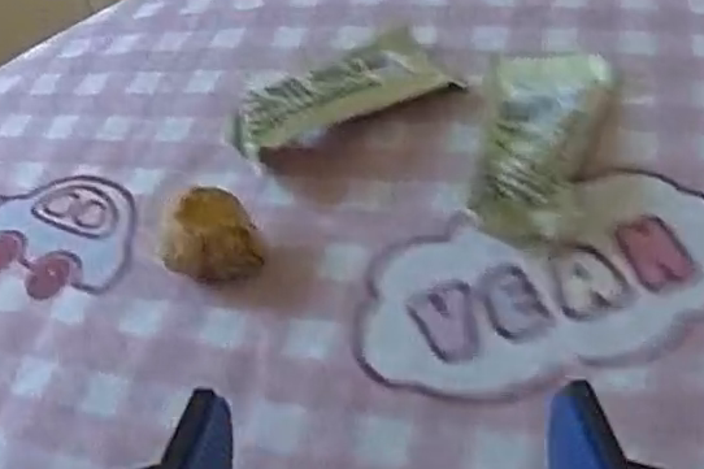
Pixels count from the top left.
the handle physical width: Handle not visible.
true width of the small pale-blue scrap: Not in this picture.
